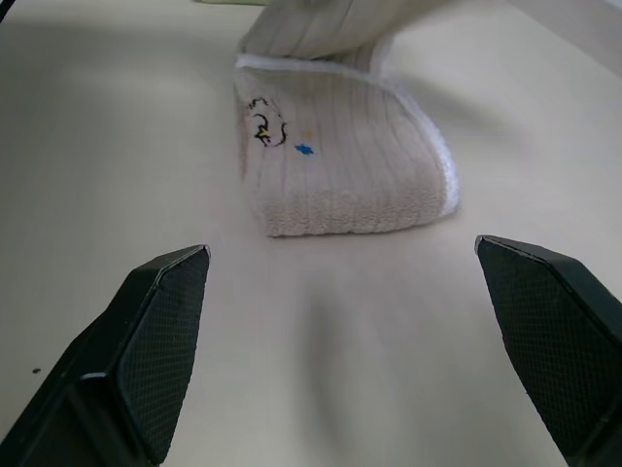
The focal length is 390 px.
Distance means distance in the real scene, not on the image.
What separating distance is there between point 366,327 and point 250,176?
10.8 cm

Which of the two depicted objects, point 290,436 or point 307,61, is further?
point 307,61

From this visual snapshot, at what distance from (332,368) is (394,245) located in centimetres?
7.7

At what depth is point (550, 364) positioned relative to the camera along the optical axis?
2.81 inches

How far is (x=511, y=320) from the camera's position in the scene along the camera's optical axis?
85 millimetres

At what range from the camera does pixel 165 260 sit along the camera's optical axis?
0.08 m

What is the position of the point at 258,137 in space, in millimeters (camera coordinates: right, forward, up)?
(-30, 240, 60)

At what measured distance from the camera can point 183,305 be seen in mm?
81

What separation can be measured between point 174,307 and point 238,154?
17.4cm

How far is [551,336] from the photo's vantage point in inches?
2.80

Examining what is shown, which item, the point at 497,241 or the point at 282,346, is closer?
the point at 497,241

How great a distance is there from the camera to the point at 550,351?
7.1cm

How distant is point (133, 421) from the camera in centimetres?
6.0

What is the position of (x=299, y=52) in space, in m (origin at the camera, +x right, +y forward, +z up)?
(-0.004, 0.278, 0.132)

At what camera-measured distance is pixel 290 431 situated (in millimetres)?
145

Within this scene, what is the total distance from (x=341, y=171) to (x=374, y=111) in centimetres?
7.2

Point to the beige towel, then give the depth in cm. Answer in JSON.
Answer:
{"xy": [334, 165], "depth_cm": 23.3}

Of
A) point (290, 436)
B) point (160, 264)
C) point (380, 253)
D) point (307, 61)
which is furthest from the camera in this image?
point (307, 61)
